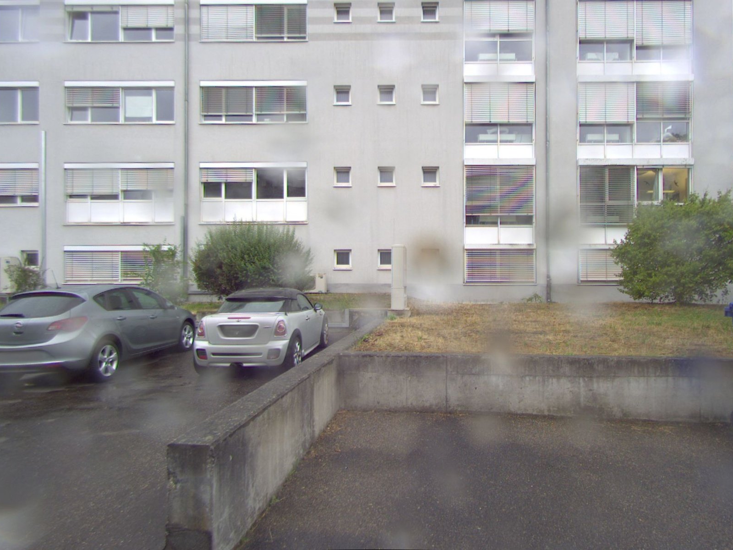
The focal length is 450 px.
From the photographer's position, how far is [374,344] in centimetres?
592

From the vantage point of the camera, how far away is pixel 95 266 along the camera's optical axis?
58.4ft

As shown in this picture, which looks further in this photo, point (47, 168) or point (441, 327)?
point (47, 168)

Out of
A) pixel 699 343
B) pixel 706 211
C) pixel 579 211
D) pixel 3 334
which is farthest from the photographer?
pixel 579 211

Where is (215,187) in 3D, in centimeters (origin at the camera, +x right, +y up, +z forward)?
(-688, 386, 2094)

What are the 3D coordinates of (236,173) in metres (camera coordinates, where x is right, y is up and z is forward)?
(-4.98, 3.77, 17.57)

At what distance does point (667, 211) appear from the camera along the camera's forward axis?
12.8 m

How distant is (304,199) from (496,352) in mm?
13431

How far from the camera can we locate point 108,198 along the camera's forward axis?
17.8 meters

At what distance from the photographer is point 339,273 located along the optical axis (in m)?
17.4

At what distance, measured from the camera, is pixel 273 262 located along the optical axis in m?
12.5

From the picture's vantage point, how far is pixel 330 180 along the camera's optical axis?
1750 cm

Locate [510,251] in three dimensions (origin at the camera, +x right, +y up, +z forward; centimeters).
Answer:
(552, 86, 1707)

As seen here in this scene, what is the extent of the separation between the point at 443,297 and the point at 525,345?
9.29 metres

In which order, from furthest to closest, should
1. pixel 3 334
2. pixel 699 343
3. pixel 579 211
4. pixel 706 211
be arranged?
pixel 579 211, pixel 706 211, pixel 3 334, pixel 699 343

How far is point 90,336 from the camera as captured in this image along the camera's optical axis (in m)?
7.11

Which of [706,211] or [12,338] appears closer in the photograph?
[12,338]

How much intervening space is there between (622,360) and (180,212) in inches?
649

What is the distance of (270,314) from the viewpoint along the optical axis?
7176 millimetres

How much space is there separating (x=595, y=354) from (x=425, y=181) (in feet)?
43.4

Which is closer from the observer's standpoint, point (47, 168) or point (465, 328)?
point (465, 328)

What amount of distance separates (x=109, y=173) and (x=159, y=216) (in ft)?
8.11

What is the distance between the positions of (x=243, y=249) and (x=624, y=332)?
373 inches
